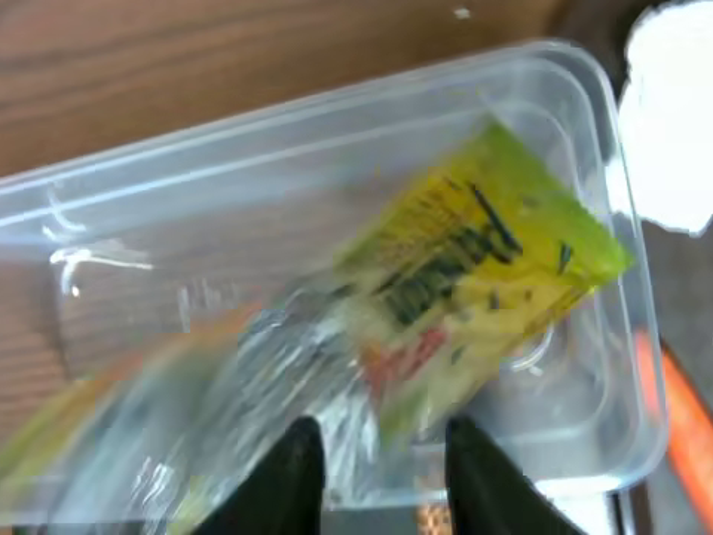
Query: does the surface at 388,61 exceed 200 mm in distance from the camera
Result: Yes.
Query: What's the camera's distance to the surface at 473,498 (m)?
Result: 0.070 m.
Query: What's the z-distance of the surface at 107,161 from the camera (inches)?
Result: 7.3 in.
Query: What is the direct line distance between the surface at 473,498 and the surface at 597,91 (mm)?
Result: 117 mm.
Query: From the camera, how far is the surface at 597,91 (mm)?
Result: 133 mm.
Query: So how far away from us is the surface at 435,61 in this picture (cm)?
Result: 24.4 cm.
